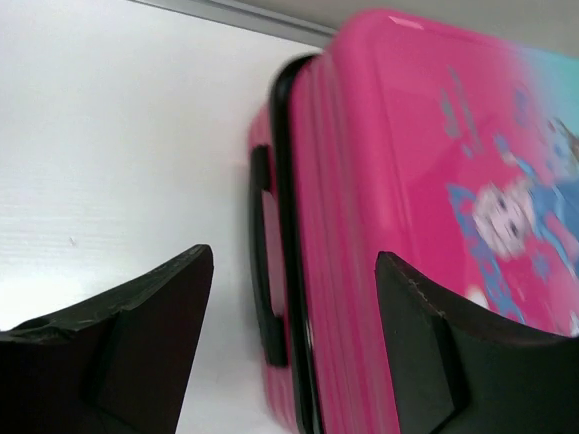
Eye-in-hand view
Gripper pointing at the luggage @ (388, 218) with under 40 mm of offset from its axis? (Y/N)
N
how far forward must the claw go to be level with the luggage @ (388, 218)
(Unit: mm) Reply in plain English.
Measured along the approach axis, the fingertips are short of the luggage @ (388, 218) by 81 mm.
